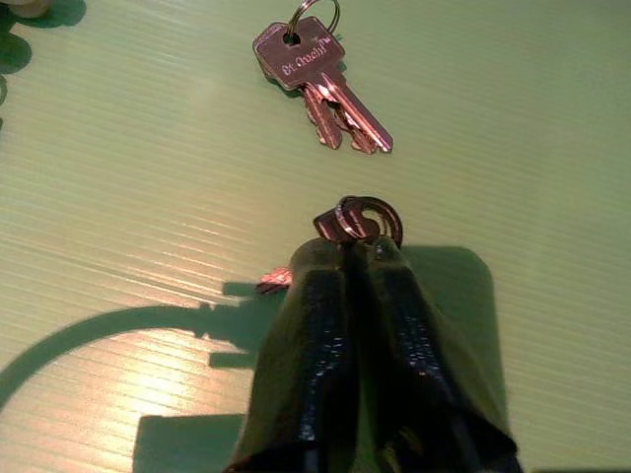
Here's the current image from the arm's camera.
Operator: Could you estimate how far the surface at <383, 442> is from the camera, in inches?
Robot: roughly 2.7 inches
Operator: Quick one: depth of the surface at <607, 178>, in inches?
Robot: roughly 5.1 inches
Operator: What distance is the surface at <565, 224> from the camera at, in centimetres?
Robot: roughly 12.2 centimetres
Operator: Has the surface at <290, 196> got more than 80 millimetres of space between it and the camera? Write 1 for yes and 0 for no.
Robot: 1
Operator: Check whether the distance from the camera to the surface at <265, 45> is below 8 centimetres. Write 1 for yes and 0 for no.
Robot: 0
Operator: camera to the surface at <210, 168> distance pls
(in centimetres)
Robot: roughly 11.3 centimetres
